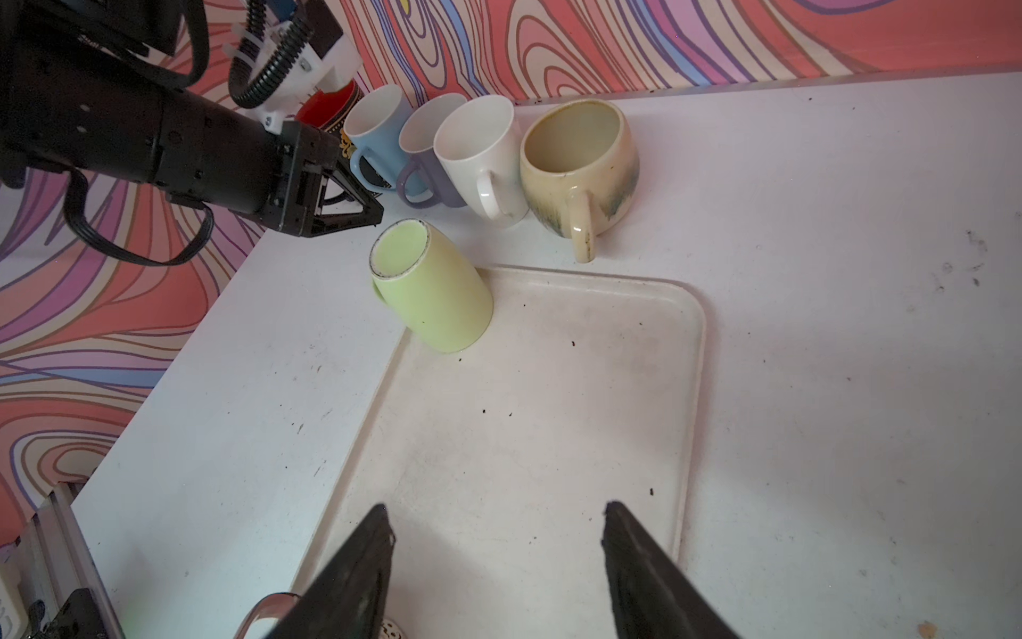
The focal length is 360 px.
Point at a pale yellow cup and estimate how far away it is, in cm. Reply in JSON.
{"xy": [427, 280], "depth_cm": 27.8}
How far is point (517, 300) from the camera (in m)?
0.349
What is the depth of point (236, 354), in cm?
49.0
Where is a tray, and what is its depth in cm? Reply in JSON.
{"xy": [516, 431], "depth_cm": 29.1}
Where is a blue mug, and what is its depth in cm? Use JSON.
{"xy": [374, 145], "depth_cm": 41.5}
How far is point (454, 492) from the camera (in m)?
0.288
